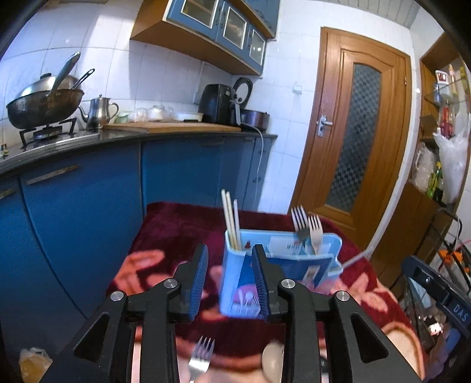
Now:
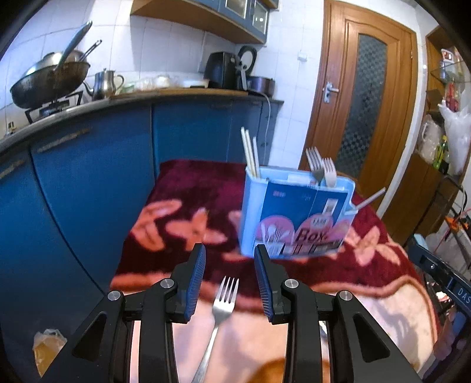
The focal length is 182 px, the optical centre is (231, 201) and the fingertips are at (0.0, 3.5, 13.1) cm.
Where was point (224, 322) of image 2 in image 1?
[199, 377]
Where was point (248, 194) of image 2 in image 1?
[226, 263]
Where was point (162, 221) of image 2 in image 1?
[144, 273]
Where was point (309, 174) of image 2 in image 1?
[293, 235]
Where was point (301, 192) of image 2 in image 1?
[280, 262]
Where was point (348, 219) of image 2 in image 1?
[332, 279]
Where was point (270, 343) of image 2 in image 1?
out of view
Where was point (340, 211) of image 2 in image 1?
[323, 274]
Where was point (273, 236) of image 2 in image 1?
[251, 300]
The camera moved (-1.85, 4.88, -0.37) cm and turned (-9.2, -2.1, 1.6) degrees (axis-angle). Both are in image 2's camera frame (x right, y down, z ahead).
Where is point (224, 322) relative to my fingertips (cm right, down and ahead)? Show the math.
Same point in image 1: (199, 377)
Lens distortion: too large to triangulate
Depth by eye ≈ 17.3 cm
Right of the camera ≈ -0.8 cm
Down from the camera ≈ 13.6 cm
Offset = (right, down, depth) - fingertips = (-0.8, 13.6, 17.3) - (0.0, 3.5, 13.1) = (-0.8, 10.1, 4.2) cm
Would closing now pinch that exact spot? no
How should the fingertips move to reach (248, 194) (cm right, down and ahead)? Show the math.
Same point in image 1: (226, 263)
Lens distortion: small
Without the rotation = (226, 263) rotated by (9.2, 2.1, -1.6) degrees = (234, 232)
Shift in y = 232 - 194 = 38 px
Pixels from centre = 232 - 201 = 31 px
Depth = (focal length × move down - pixels from centre × move ahead) / shift = (182 × 4.88 - 31 × (-0.37)) / 38 = (888.16 - (-11.47)) / 38 = 899.63 / 38 = 23.7 cm
Right of the camera = (x - centre x) × depth / focal length = (248 - 231) × 23.7 / 182 = 2.2 cm
Down from the camera = (y - centre y) × depth / focal length = (194 - 201) × 23.7 / 182 = -0.9 cm
Offset = (right, down, depth) - fingertips = (2.2, -0.9, 23.7) - (0.0, 3.5, 13.1) = (2.2, -4.4, 10.6) cm
Would closing now pinch that exact spot? no
